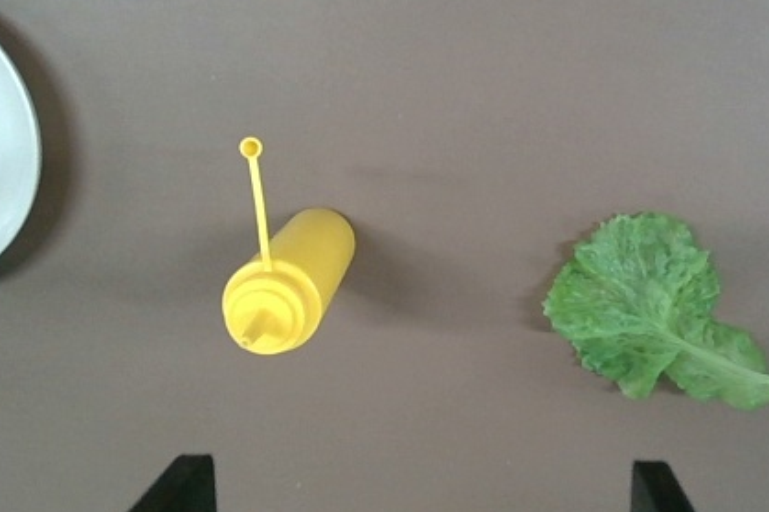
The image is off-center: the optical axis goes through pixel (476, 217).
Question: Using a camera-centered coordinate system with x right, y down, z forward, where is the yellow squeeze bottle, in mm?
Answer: -91, 36, 326

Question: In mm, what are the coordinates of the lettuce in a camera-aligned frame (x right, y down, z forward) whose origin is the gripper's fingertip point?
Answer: 112, -7, 300

